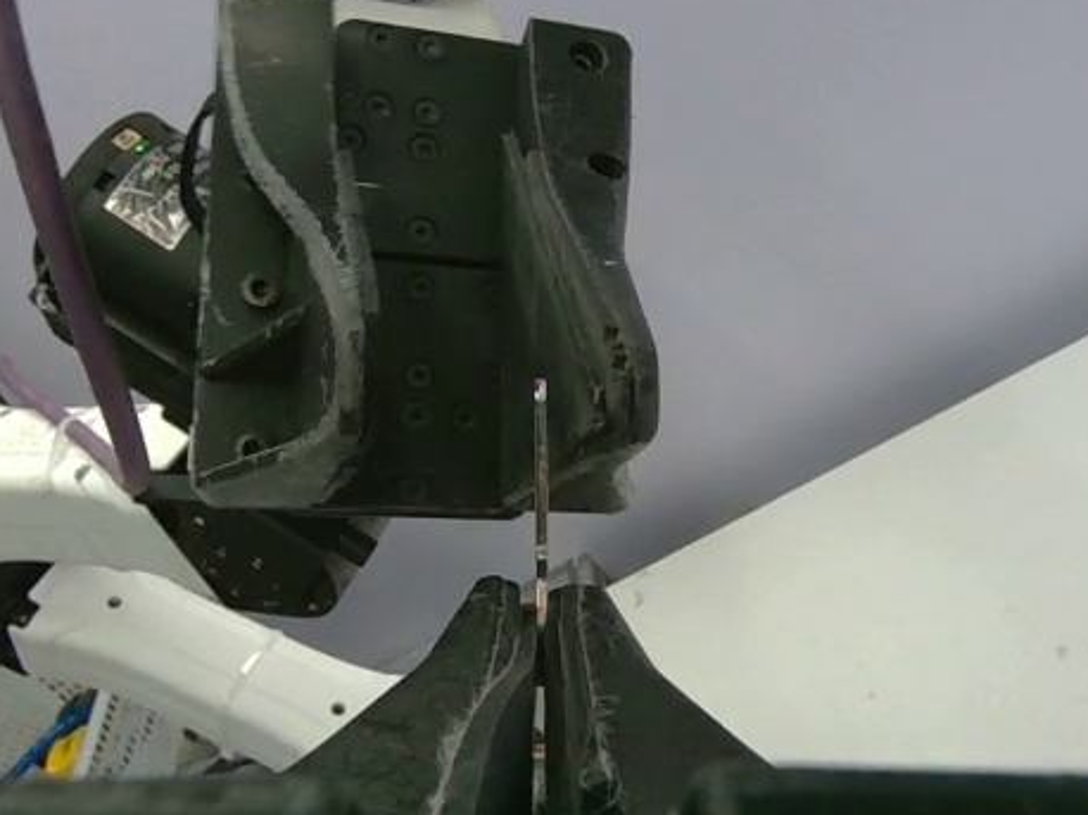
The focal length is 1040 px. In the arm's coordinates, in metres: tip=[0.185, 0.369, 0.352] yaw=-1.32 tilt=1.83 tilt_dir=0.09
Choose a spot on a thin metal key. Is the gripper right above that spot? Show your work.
Thin metal key: at (538, 481)
Spot straight below the gripper: below the picture
Offset right in the picture ≈ 0.002 m
Offset up in the picture ≈ 0.027 m
Picture right, in the arm's axes = (cos(yaw), sin(yaw)) = (cos(-1.32), sin(-1.32)) = (0.248, -0.969)
Picture up, in the arm's axes = (-sin(yaw), cos(yaw)) = (0.969, 0.248)
Move = offset right × picture right + offset up × picture up = 0.002 × (0.248, -0.969) + 0.027 × (0.969, 0.248) = (0.027, 0.005) m
Goal = tip + move = (0.185, 0.369) + (0.027, 0.005) = (0.212, 0.374) m
Distance to move = √(0.027² + 0.005²) = 0.027 m
Lined up (within 0.02 m)? 0.027 ≥ 0.02, so no
